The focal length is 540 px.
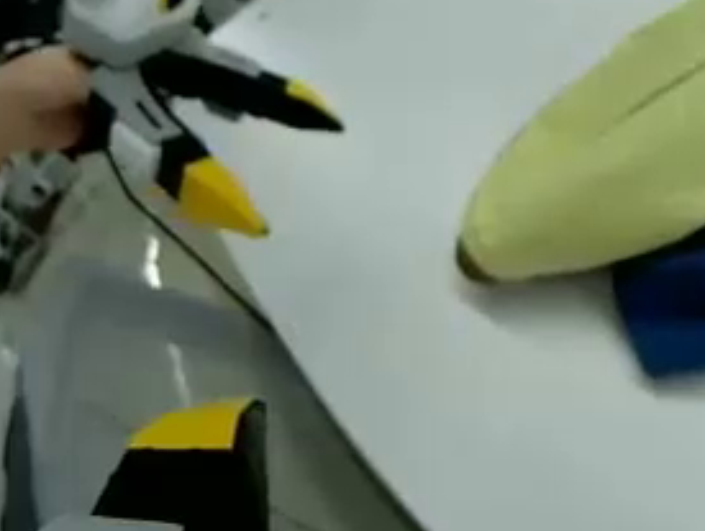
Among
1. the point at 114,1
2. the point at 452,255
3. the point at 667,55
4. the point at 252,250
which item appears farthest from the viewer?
the point at 252,250

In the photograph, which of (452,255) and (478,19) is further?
(478,19)

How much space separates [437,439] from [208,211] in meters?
0.161

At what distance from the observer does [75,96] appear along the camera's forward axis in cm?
29.1

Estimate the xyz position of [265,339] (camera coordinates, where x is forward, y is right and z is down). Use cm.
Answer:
(43.2, -7.1, 6.0)

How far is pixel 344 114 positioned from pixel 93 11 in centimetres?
35.9

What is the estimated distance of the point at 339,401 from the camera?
1.078 ft

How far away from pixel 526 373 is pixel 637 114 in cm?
14.0

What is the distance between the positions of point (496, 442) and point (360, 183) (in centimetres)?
27.7

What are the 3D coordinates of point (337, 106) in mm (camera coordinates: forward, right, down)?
(616, -22, -181)

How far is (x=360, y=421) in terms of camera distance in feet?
1.010

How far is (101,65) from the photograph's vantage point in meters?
0.280

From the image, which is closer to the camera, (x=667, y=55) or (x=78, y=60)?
(x=667, y=55)

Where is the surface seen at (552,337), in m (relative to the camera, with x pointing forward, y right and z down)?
(0.263, 0.099, 0.038)

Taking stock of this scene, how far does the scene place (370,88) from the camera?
1.950 ft

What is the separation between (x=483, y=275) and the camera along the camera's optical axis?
0.958ft

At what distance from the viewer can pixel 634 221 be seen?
207 mm

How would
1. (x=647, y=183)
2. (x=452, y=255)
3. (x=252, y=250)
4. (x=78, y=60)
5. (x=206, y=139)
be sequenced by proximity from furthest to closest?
(x=206, y=139) → (x=252, y=250) → (x=452, y=255) → (x=78, y=60) → (x=647, y=183)

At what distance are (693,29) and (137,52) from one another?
304 mm

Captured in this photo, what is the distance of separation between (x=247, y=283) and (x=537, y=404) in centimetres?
30.0

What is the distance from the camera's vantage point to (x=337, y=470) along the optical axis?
1.067ft

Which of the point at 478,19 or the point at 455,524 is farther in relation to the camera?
the point at 478,19

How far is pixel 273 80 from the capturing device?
1.067 ft
